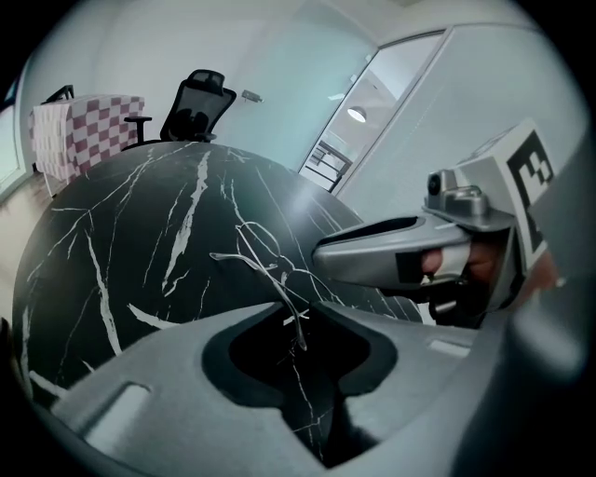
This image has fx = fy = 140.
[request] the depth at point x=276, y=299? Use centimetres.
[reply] About 13.9 centimetres from the camera.
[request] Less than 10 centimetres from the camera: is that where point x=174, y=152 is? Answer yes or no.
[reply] no
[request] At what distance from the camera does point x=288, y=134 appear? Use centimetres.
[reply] About 135.8 centimetres from the camera.
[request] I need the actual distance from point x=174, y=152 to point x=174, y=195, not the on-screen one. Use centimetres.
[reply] Approximately 18.9 centimetres.
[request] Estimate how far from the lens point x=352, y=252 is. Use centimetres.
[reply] I'd estimate 9.0 centimetres.
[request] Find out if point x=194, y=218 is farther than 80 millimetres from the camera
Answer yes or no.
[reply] yes
